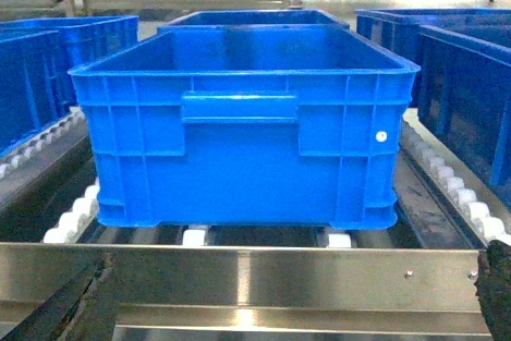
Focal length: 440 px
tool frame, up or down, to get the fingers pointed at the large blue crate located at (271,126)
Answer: down
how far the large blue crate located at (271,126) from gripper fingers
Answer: 30.6 centimetres
